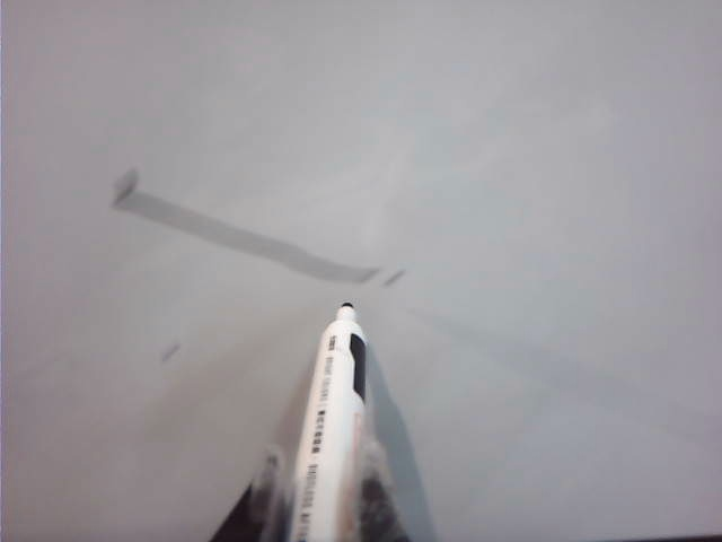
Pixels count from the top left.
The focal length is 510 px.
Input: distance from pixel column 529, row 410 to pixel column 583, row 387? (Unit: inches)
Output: Looks like 0.9 inches.
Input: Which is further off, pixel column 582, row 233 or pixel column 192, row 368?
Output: Pixel column 192, row 368 is further away.
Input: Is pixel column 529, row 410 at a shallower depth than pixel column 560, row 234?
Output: Nope
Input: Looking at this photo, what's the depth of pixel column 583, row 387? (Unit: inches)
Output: It's about 8.1 inches away.
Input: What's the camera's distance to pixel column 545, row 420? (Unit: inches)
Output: I'd estimate 8.6 inches.
